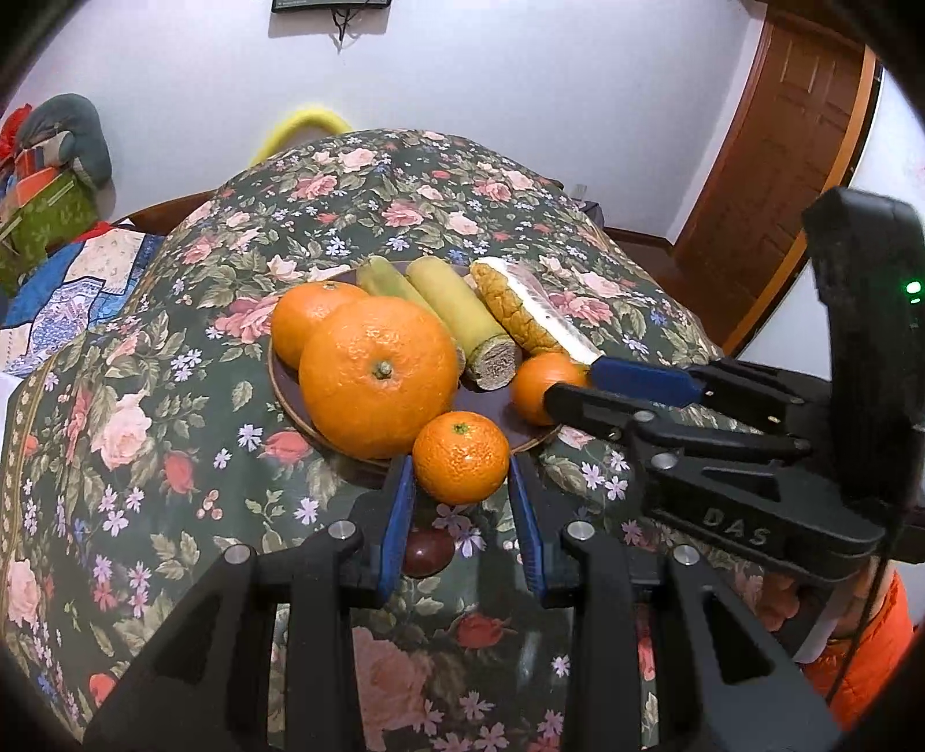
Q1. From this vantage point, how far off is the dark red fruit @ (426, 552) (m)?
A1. 0.131 meters

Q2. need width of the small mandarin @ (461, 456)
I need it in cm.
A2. 3.2 centimeters

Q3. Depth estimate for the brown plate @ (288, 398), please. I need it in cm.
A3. 16.3 centimeters

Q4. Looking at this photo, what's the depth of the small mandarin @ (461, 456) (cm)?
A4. 10.8 centimeters

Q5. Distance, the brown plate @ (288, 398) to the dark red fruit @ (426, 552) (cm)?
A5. 9.9 centimeters

